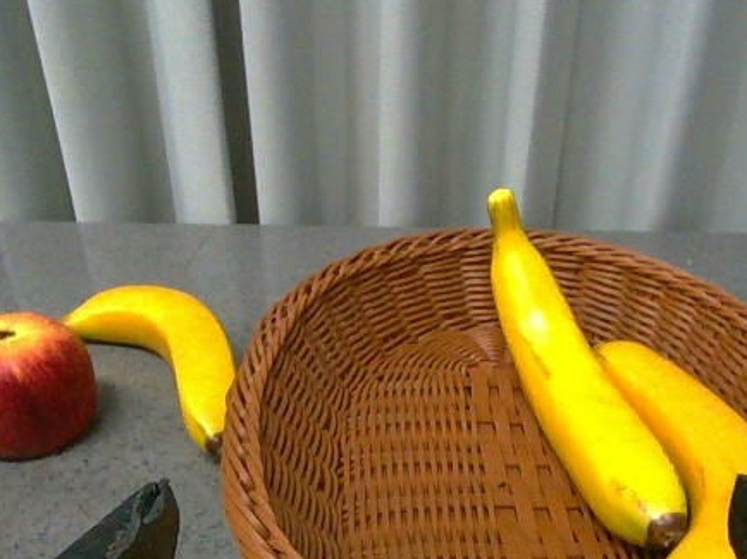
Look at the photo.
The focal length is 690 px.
Should the jaws be shifted right to match up with the curved banana at 164,320?
Answer:
No
In which direction and by how much should the end effector translate sideways to align with the red apple, in millimeters? Reply in plain English.
Answer:
The left-right offset of the red apple with respect to the end effector is 179 mm to the left.
Check whether the wicker basket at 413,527 sits less than 120 mm away from the jaw tips.
Answer:
No
If the hand keeps moving straight where it points, how far until the fingertips are level with the curved banana at 164,320, in millimeters? Reply in plain English.
Answer:
Depth-wise, along the approach, the curved banana at 164,320 lies in front of the fingers by 282 mm.
Estimate the camera's range to the red apple. Report lengths in millimeters. Reply in plain English.
Answer:
The scene depth at the red apple is 324 mm.
